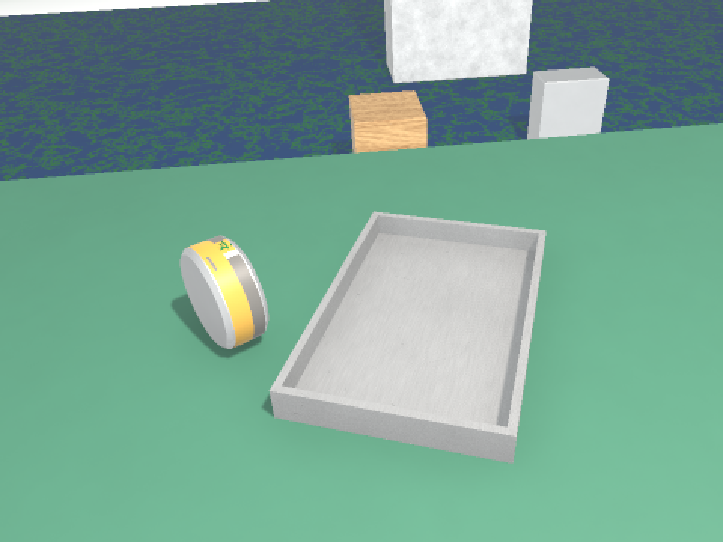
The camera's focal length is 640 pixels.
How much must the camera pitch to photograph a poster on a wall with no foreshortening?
~35°.

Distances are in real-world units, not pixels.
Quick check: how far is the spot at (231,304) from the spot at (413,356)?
~14 centimeters.

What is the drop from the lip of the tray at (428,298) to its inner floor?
~2 centimeters.

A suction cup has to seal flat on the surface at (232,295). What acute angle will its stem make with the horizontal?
~30°.

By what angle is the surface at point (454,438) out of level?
~90°.

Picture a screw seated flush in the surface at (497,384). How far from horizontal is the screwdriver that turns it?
~90°.

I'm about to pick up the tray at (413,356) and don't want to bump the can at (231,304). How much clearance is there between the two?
~3 centimeters.

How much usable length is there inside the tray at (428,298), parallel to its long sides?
~23 centimeters.

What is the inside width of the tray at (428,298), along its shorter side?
~15 centimeters.

